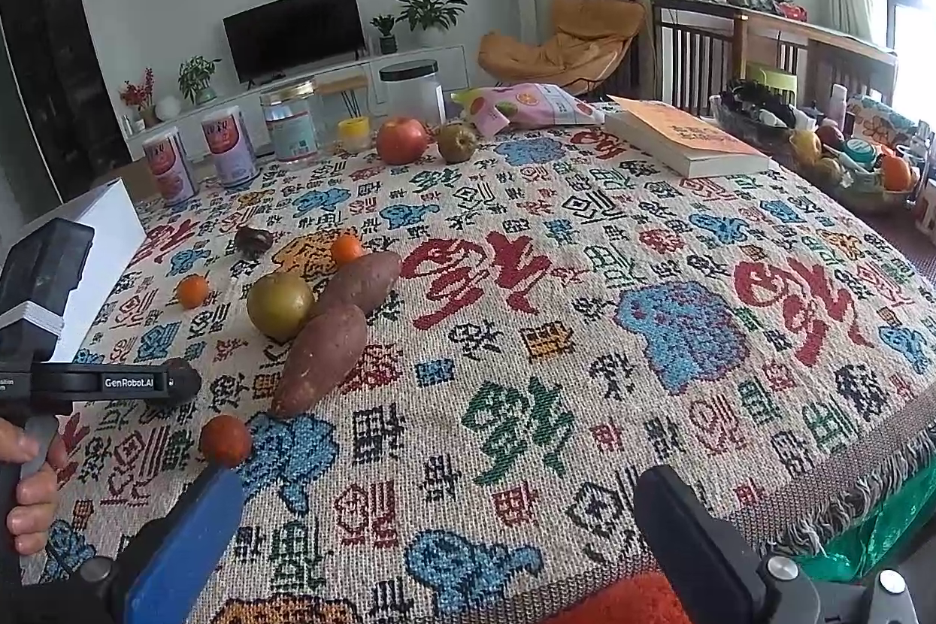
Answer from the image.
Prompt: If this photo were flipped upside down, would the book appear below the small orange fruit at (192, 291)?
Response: yes

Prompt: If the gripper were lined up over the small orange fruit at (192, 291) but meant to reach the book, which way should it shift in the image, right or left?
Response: right

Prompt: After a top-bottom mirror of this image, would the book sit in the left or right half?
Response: right

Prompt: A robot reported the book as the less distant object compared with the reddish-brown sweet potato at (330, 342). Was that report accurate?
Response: no

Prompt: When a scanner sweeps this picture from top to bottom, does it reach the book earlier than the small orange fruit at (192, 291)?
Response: yes

